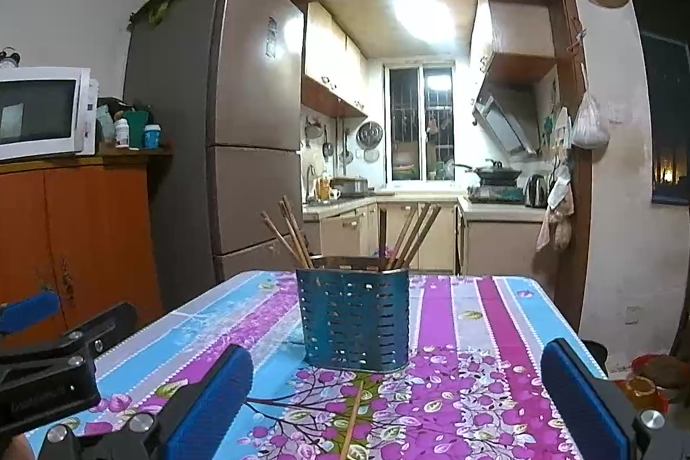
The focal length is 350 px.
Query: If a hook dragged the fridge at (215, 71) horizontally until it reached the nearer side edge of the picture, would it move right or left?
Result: Left.
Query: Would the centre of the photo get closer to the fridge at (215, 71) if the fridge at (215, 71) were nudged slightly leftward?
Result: No.
